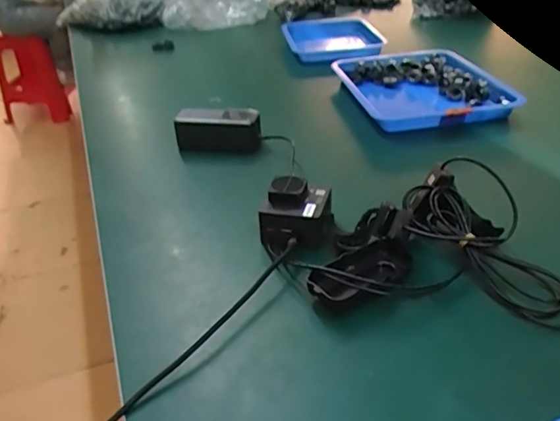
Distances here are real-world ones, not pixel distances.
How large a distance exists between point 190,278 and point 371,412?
0.238m

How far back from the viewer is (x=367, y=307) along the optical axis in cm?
50.5

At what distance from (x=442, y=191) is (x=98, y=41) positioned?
1.047 m

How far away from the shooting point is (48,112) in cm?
201.4

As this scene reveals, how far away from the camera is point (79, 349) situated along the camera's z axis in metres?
1.534

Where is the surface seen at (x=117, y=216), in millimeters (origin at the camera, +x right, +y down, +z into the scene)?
(-199, 8, 642)

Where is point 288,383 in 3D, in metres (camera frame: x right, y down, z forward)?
(0.008, 0.146, 0.444)

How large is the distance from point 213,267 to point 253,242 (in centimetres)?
5.7

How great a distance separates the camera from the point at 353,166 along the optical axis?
2.553ft

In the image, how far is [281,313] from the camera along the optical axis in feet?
1.711

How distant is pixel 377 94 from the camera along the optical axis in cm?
100.1

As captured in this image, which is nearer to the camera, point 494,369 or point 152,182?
point 494,369

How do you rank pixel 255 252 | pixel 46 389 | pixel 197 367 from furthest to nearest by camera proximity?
pixel 46 389, pixel 255 252, pixel 197 367

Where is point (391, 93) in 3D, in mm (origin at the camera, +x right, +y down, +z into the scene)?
(213, -224, 1000)

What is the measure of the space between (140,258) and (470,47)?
123.9 cm

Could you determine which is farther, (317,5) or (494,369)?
(317,5)

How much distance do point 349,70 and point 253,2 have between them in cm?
54.3

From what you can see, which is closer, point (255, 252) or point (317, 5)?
point (255, 252)

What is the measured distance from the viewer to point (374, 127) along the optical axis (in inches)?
33.51

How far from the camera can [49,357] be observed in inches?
58.57

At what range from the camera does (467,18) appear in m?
1.433

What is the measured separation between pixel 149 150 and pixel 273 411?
20.97 inches

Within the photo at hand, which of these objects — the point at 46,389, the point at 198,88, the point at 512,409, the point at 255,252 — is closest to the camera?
the point at 512,409
